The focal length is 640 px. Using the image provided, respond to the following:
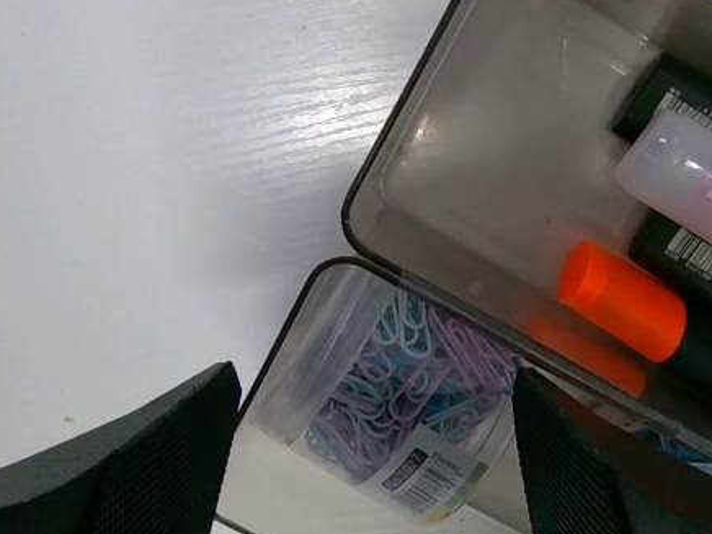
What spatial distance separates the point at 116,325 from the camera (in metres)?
0.215

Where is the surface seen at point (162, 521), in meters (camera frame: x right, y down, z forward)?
(-0.032, 0.043, 0.107)

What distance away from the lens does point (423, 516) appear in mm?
148

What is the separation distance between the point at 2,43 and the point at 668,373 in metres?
0.214

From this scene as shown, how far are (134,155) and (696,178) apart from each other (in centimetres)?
15.7

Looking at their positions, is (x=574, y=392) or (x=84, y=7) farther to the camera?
(x=84, y=7)

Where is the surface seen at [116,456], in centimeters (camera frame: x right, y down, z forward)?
(-3.4, 2.7, 9.2)

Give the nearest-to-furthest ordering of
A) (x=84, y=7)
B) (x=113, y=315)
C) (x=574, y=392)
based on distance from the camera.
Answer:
(x=574, y=392) → (x=84, y=7) → (x=113, y=315)

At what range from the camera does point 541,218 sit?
185 millimetres

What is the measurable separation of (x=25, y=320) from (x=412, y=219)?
0.134 meters

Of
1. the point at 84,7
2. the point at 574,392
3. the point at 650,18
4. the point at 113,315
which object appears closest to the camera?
the point at 574,392

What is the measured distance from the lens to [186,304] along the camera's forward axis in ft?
0.686

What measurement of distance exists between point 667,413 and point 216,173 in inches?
5.57

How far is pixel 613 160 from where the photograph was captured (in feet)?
0.585

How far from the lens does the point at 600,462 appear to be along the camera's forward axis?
0.086m

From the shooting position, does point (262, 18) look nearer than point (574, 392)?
No

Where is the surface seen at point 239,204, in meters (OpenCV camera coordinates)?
(-0.035, -0.019, 0.198)

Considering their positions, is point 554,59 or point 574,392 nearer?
point 574,392

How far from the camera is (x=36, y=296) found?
0.216 metres

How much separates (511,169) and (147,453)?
4.97 inches

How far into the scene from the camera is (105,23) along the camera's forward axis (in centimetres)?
18.9

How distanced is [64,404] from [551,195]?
177 millimetres

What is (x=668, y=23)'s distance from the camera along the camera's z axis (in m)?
0.164
